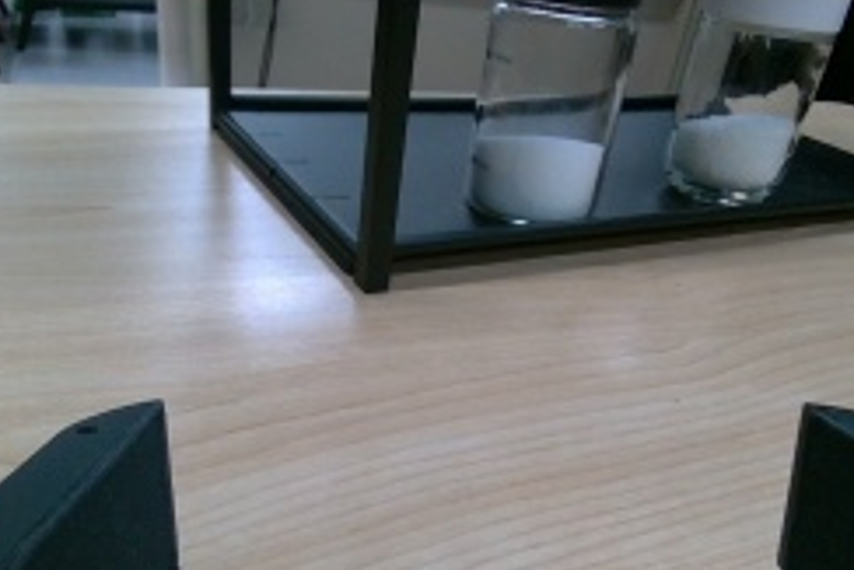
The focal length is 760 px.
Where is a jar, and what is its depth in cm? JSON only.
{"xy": [561, 36], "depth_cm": 27.9}
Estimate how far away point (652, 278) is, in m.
0.32
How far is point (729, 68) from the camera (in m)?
0.35
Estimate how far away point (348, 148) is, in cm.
38.3
